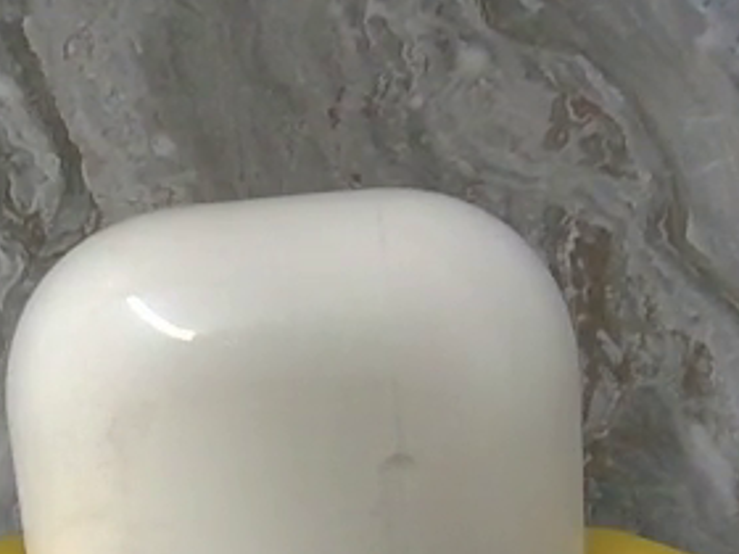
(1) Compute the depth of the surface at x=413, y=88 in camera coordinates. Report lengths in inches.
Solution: 19.3 in
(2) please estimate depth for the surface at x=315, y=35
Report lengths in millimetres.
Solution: 487 mm
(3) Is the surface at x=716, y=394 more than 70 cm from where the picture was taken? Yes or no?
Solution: no
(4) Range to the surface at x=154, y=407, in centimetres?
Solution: 7.0 cm
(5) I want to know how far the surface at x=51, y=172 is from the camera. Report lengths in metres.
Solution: 0.402 m
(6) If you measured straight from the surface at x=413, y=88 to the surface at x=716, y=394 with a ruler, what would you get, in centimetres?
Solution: 19.3 cm
